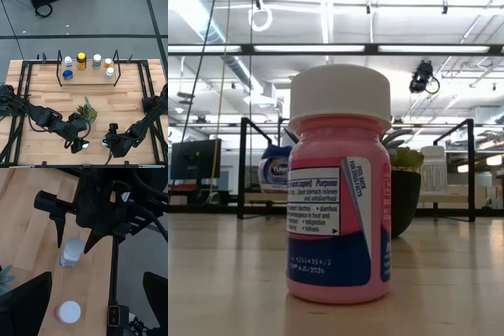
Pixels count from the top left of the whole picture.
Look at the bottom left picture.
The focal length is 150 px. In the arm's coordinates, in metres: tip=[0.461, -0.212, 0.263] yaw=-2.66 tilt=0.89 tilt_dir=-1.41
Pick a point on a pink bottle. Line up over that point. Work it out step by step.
Pink bottle: pixel (67, 311)
Spot straight below the gripper: (47, 314)
Gap right in the picture ≈ 0.024 m
Gap up in the picture ≈ 0.000 m
Picture right, in the arm's axes = (cos(yaw), sin(yaw)) = (cos(-2.66), sin(-2.66)) = (-0.886, -0.463)
Picture up, in the arm's axes = (-sin(yaw), cos(yaw)) = (0.463, -0.886)
Move = gap right × picture right + gap up × picture up = 0.024 × (-0.886, -0.463) + 0.000 × (0.463, -0.886) = (-0.021, -0.011) m
Target = tip + move = (0.461, -0.212) + (-0.021, -0.011) = (0.440, -0.223) m
Distance to move = √((-0.021)² + (-0.011)²) = 0.024 m
Lined up to begin with (within 0.02 m)? 0.024 ≥ 0.02, so no
